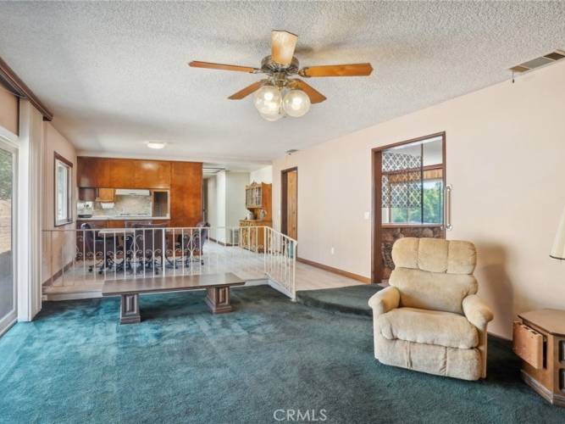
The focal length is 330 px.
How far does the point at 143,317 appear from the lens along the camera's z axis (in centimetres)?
397

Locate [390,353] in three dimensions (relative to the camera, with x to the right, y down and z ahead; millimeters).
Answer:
(906, 1184, 2796)

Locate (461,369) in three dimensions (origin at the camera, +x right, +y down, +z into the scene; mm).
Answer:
(1374, 1211, 2588)

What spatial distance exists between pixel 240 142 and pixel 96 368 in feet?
15.3

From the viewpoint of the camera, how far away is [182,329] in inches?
142

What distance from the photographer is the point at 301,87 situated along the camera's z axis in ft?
8.73

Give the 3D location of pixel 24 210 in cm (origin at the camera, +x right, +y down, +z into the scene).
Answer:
(-298, -1, 368)

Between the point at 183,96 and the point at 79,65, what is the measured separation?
3.56ft

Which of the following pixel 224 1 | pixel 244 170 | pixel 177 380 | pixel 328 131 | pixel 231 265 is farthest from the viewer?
pixel 244 170

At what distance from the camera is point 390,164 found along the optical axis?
5.71m

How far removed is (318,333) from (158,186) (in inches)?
238

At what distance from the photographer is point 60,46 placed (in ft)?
8.36

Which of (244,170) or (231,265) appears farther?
(244,170)

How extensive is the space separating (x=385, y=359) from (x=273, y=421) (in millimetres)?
1199

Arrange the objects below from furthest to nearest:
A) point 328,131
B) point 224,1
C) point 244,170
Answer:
point 244,170 → point 328,131 → point 224,1

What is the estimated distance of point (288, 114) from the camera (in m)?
2.69

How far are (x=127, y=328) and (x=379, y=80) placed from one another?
3778 mm

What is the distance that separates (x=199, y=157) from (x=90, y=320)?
16.7ft

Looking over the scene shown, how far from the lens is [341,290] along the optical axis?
4.81 meters

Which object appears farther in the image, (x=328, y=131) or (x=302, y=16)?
(x=328, y=131)

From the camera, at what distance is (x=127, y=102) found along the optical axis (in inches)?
154

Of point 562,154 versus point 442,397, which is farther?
point 562,154

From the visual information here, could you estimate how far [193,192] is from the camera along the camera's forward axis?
8.45 meters
